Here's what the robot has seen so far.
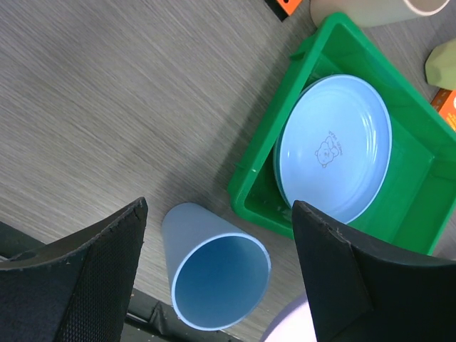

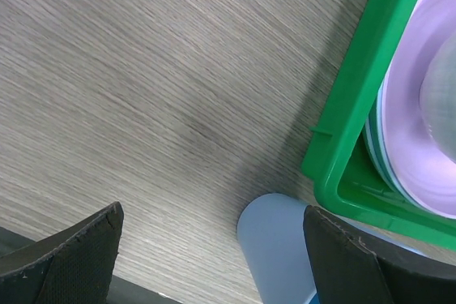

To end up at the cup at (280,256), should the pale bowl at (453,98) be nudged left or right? left
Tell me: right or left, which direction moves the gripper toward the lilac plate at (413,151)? right
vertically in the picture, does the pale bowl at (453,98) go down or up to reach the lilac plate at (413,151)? down
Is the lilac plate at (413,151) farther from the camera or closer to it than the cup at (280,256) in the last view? farther
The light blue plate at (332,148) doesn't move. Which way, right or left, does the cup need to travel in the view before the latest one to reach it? right
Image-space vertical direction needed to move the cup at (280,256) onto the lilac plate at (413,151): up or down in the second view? up
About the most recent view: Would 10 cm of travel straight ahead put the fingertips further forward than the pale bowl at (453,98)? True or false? True.
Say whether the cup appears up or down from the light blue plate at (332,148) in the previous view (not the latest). down
